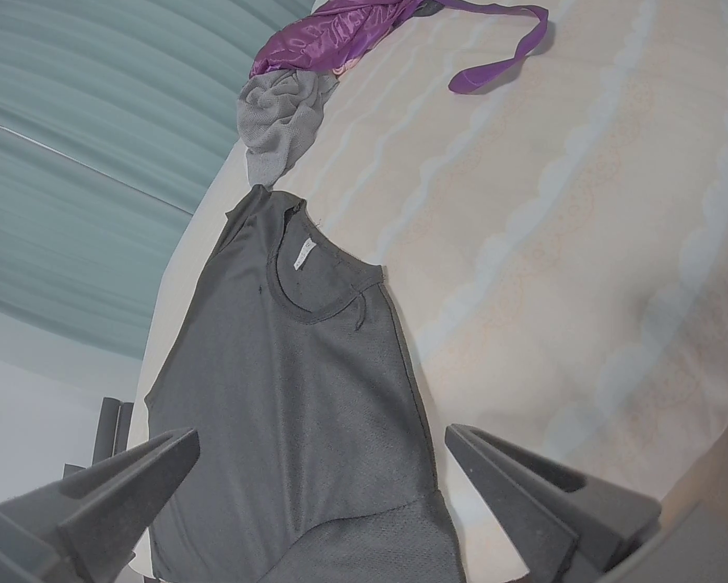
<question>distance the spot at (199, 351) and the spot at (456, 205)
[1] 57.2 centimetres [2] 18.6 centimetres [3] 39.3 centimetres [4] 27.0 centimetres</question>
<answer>3</answer>
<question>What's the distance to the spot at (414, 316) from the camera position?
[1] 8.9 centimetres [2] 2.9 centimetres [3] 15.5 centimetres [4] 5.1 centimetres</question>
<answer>3</answer>
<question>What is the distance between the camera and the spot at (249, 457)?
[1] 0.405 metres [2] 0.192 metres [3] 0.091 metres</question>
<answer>2</answer>
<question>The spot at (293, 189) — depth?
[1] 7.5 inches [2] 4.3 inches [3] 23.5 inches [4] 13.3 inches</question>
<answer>4</answer>
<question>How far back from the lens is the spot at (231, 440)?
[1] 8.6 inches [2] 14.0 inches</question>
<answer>1</answer>
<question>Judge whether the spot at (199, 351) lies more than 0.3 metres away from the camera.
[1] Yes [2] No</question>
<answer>1</answer>
